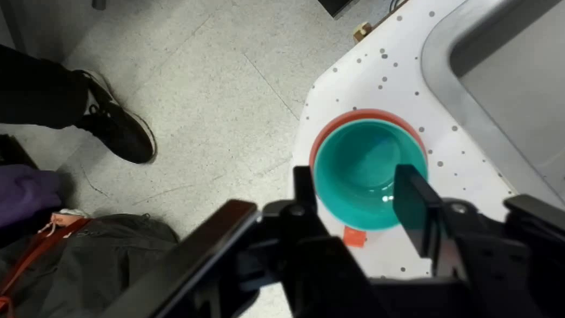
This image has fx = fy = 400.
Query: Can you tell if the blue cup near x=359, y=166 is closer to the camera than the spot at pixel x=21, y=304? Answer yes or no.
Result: yes
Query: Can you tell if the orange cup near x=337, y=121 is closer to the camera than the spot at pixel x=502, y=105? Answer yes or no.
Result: yes
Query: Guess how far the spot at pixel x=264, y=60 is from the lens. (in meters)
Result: 0.787 m
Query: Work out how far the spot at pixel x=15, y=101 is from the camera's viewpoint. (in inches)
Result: 24.0 in
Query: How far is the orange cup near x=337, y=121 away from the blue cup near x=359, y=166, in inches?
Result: 1.2 in
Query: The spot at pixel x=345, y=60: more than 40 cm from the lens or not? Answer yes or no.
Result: no
